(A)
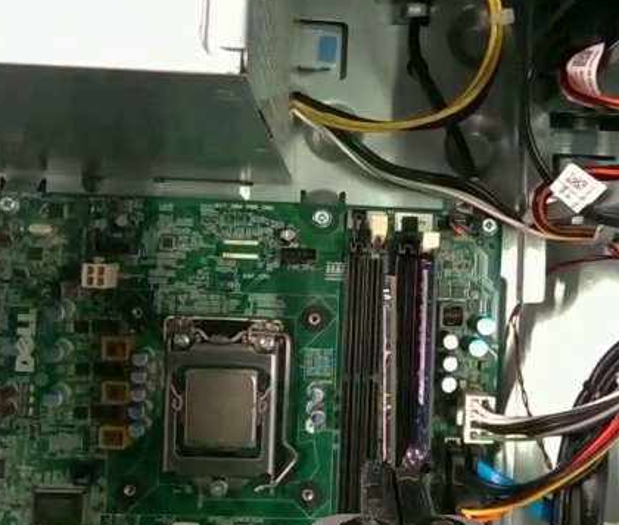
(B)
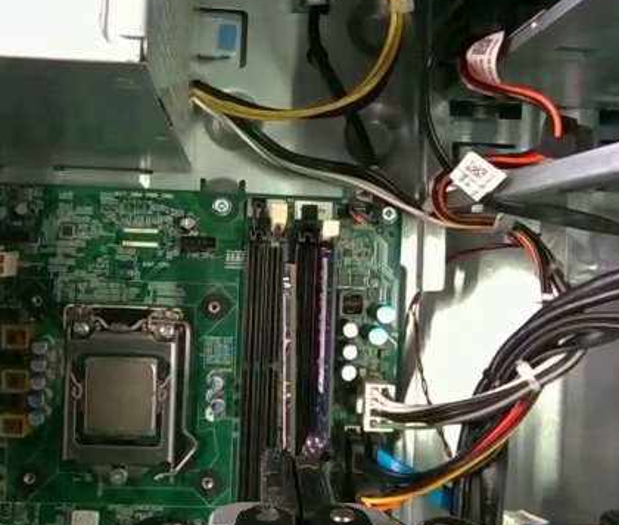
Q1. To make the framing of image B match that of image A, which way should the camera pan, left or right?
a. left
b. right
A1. a

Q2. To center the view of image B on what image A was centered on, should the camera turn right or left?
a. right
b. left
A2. b

